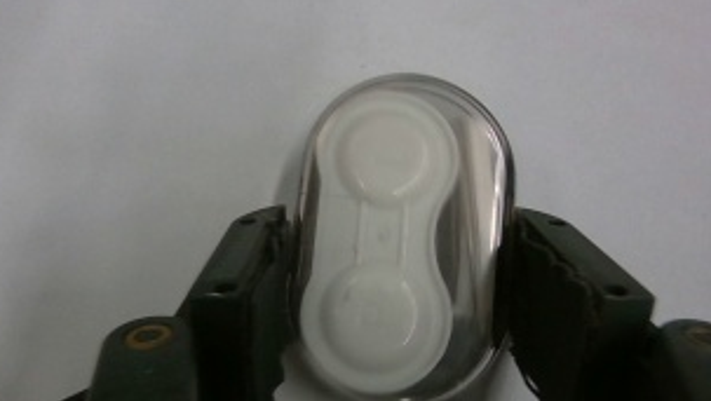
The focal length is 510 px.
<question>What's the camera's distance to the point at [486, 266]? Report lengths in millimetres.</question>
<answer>About 88 millimetres.</answer>
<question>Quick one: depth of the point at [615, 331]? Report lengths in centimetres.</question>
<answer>About 6.7 centimetres.</answer>
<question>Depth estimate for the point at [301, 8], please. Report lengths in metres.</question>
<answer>About 0.124 metres.</answer>
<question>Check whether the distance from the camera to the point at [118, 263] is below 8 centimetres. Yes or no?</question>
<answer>No.</answer>
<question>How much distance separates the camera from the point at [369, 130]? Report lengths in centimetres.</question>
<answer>About 9.8 centimetres.</answer>
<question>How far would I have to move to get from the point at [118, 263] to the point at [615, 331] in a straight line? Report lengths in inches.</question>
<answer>About 3.7 inches.</answer>
